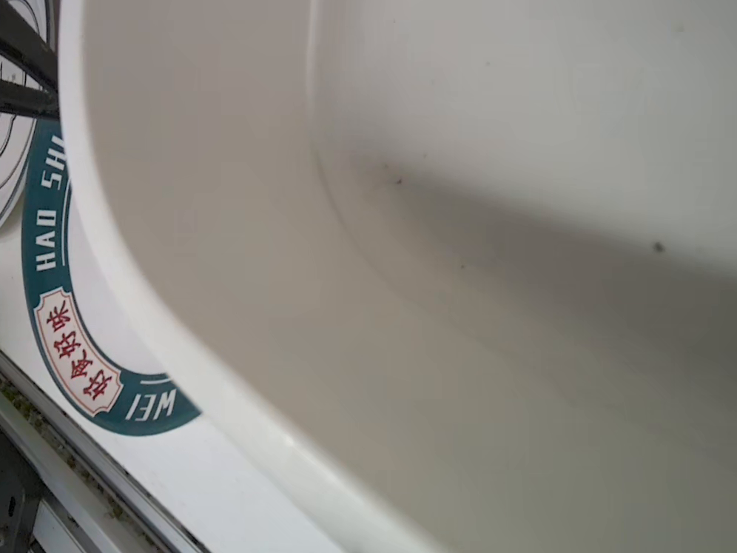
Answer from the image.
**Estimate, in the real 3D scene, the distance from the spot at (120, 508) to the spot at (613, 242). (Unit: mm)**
224 mm

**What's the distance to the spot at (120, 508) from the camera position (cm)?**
22 cm

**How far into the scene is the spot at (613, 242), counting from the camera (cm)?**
13 cm

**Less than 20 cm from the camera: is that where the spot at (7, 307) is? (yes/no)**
No

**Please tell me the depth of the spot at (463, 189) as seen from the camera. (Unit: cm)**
14 cm

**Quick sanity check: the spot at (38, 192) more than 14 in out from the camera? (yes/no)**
No

